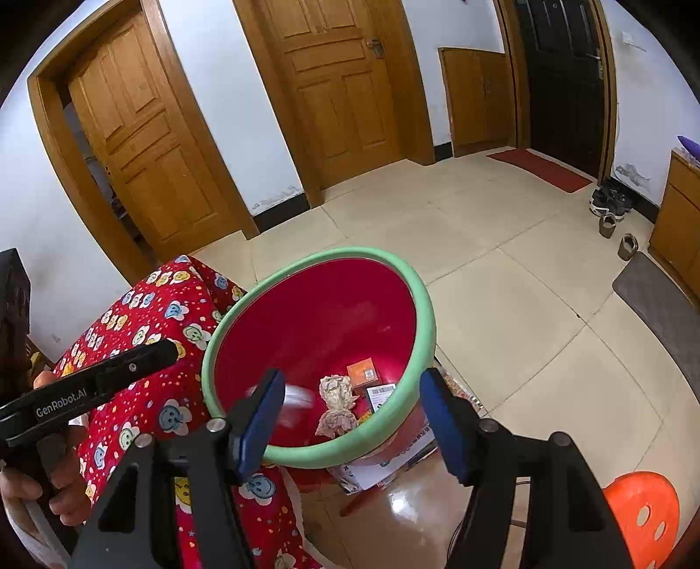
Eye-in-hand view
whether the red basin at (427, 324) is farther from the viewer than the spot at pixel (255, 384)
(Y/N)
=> N
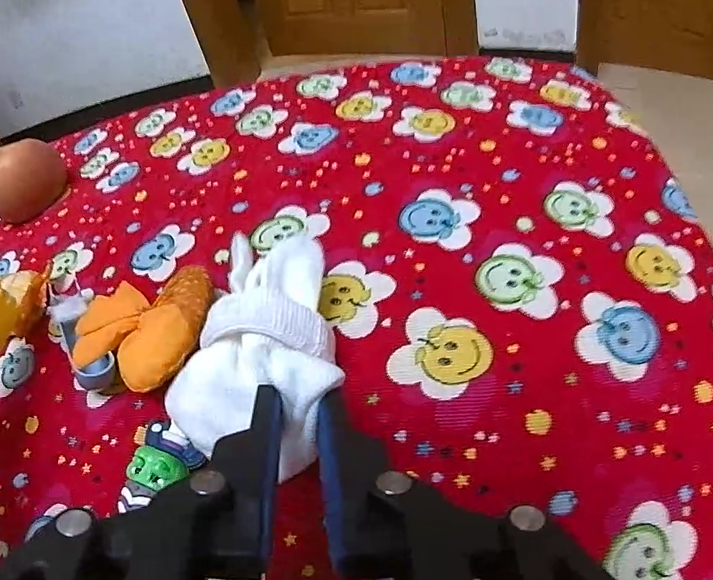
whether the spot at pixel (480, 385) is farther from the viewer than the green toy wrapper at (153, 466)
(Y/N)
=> Y
